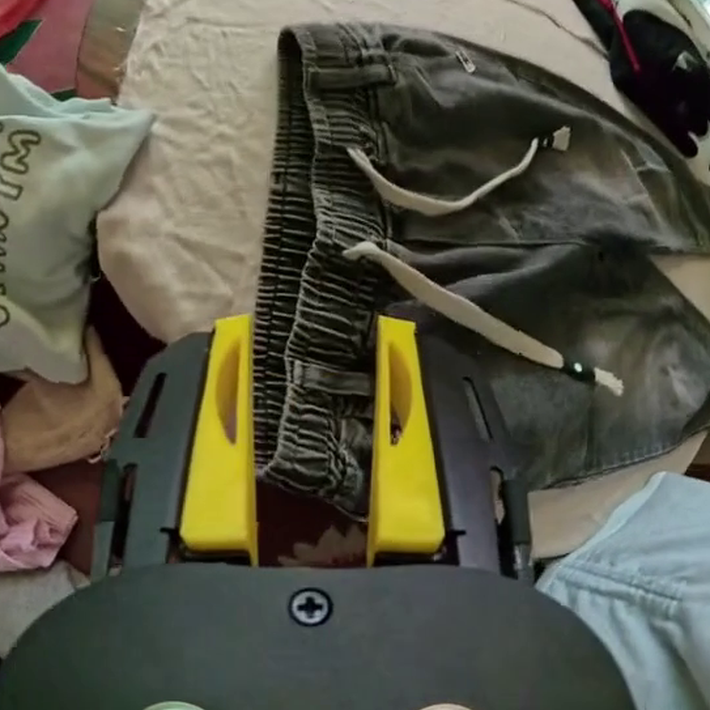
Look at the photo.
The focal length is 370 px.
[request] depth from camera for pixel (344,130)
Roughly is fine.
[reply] 10 inches
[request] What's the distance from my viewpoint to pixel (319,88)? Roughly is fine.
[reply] 10 inches
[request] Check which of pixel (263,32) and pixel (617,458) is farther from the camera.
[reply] Pixel (617,458)
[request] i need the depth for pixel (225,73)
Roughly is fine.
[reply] 11 inches
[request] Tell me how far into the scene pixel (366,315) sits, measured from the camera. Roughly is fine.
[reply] 10 inches
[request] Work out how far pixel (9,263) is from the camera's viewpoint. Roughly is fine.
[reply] 8 inches
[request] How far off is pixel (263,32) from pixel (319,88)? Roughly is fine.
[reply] 5 inches
